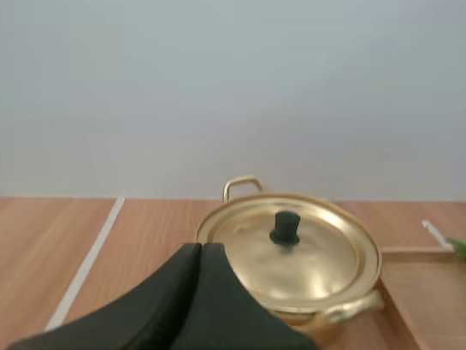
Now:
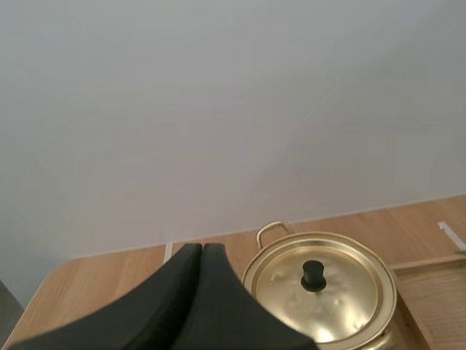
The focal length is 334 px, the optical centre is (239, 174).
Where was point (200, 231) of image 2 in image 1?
[160, 190]
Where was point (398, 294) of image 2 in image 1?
[377, 277]
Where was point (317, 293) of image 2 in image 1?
[287, 247]
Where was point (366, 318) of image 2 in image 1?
[342, 283]
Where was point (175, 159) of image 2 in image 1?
[148, 94]
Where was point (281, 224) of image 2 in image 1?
[255, 180]
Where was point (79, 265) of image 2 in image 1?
[8, 203]
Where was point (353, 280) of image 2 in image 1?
[331, 243]
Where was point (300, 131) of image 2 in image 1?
[292, 89]
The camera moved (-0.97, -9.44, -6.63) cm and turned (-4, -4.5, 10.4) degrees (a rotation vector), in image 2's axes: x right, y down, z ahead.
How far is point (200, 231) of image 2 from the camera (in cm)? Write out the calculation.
Match in image 1: (160, 190)
Lens distortion: small
Without the rotation = (160, 190) rotated by (4, 4.5, -10.4) degrees = (189, 178)
Disparity in y = 178 - 231 = -53 px
Pixels from centre = 178 - 174 = 4 px
Depth = (focal length * move down - pixels from centre * move ahead) / disparity = (334 * (-9.44) - 4 * (-6.63)) / (-53) = (-3152.96 - (-26.52)) / (-53) = -3126.44 / (-53) = 59.0 cm
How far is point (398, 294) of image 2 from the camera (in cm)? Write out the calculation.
Match in image 1: (377, 277)
Lens distortion: small
Without the rotation = (377, 277) rotated by (4, 4.5, -10.4) degrees = (421, 226)
Disparity in y = 226 - 294 = -68 px
Pixels from centre = 226 - 174 = 52 px
Depth = (focal length * move down - pixels from centre * move ahead) / disparity = (334 * (-9.44) - 52 * (-6.63)) / (-68) = (-3152.96 - (-344.76)) / (-68) = -2808.2 / (-68) = 41.3 cm
